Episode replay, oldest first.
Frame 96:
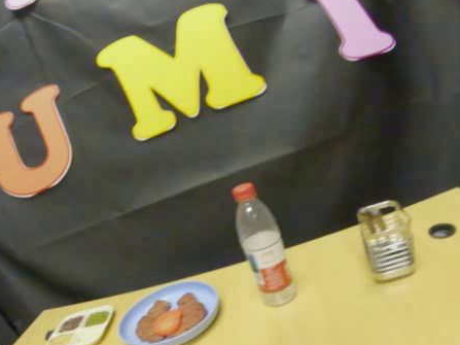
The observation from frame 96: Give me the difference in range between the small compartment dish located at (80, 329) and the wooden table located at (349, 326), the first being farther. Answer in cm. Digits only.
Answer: 18.7
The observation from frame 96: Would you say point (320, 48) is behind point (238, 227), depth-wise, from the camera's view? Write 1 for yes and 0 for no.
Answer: 1
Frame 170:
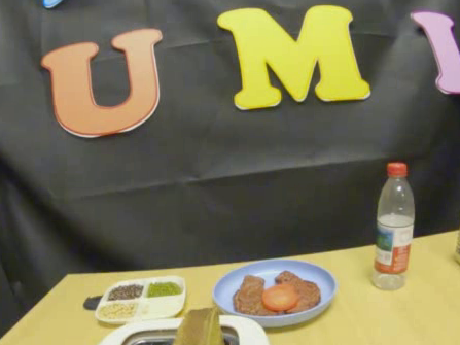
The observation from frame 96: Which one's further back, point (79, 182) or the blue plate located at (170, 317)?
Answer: point (79, 182)
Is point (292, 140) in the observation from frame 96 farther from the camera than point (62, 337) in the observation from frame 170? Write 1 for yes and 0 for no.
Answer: 1
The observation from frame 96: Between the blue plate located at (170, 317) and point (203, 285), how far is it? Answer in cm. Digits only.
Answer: 10.6
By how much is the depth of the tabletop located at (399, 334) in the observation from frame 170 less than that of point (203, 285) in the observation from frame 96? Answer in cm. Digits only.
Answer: 26.1
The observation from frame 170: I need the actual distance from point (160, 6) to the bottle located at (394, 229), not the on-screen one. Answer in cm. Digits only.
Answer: 80.1
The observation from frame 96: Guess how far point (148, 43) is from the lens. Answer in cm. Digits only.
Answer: 78.4
